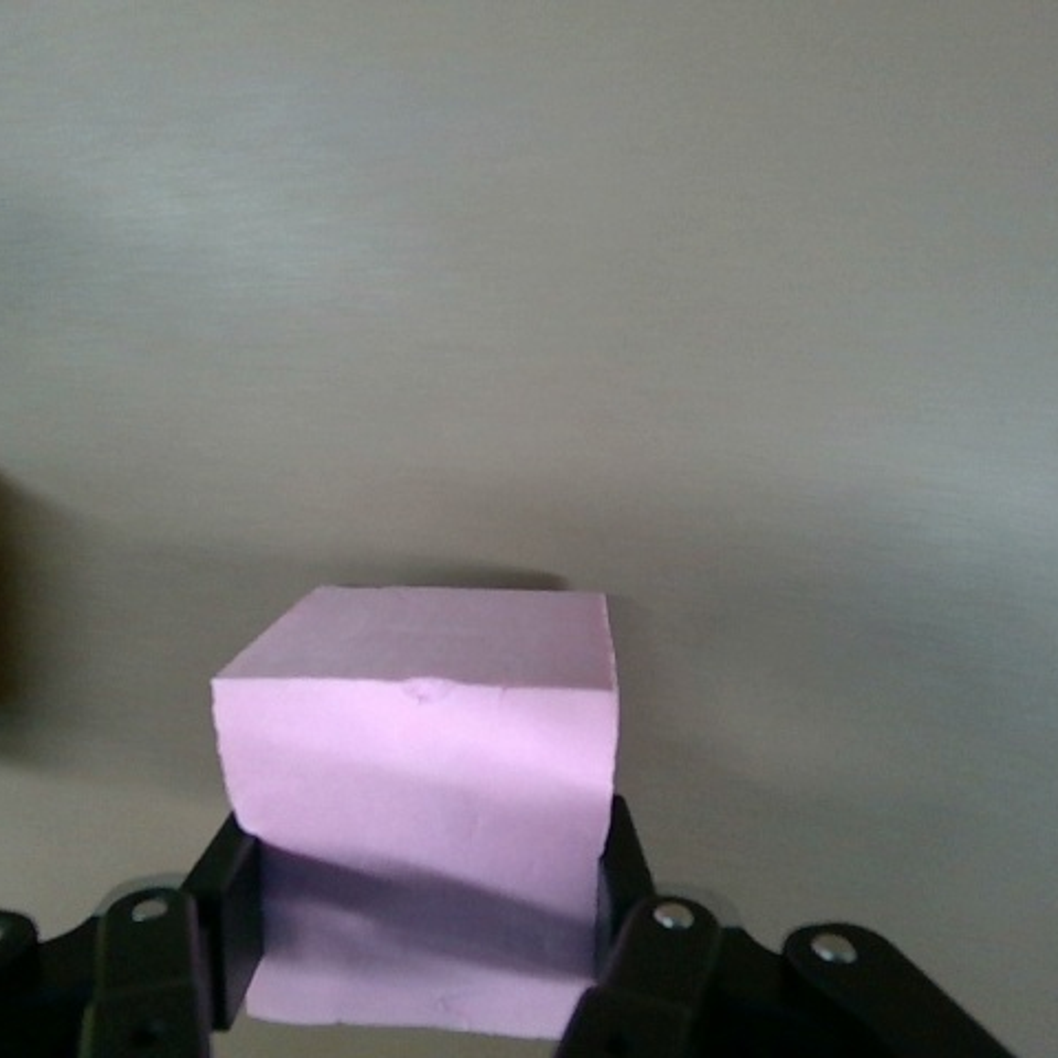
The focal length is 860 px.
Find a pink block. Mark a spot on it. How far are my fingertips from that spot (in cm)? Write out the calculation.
Where the fingertips would meet: pixel (434, 861), depth ≈ 16.4 cm
Pink block: pixel (419, 737), depth ≈ 12.9 cm
Ahead = object depth - fingertip depth = 12.9 - 16.4 = -3.5 cm
Right of the fingertips ≈ 0.0 cm
Down from the fingertips ≈ -3.2 cm
Distance = √(ahead² + right² + down²) = √((-3.5)² + 0.0² + (-3.2)²) = 4.7 cm
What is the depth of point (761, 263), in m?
0.183
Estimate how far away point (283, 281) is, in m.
0.187
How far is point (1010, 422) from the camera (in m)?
0.187
